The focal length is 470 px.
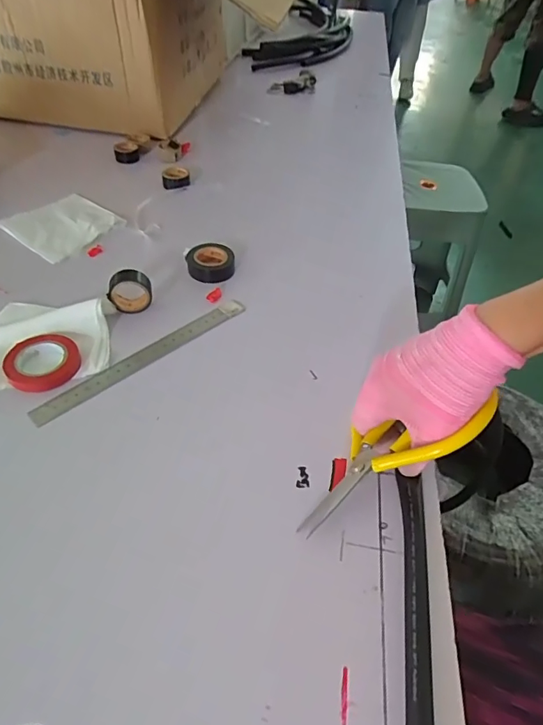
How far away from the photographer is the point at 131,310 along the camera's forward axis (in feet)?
1.54

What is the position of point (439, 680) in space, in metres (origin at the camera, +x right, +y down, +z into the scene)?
(0.097, 0.183, 0.270)

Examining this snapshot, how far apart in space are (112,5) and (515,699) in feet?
2.87

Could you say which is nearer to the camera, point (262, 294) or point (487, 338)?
point (487, 338)

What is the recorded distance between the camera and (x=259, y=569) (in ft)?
1.76

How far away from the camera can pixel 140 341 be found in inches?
17.97

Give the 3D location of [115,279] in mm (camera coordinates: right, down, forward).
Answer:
(-151, -81, 456)

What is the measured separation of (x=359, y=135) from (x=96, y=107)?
43.6cm

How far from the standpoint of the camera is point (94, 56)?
68.7cm

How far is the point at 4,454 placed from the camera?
21.55 inches

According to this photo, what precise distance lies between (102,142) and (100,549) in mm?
605

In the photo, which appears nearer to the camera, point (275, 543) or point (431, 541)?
point (431, 541)

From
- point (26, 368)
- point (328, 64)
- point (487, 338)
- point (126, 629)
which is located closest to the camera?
point (487, 338)

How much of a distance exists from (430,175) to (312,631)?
1.14 meters

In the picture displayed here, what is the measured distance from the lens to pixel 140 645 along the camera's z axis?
0.47 meters

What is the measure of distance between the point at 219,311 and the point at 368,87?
771mm

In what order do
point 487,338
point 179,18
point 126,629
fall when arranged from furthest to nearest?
point 179,18
point 126,629
point 487,338

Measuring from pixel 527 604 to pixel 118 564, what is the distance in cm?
70.0

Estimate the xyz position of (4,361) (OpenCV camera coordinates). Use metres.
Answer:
(-0.229, -0.001, 0.402)

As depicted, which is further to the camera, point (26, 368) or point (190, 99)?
point (190, 99)

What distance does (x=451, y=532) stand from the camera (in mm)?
828

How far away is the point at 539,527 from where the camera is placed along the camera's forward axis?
2.790 feet

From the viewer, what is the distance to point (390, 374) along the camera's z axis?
315 millimetres
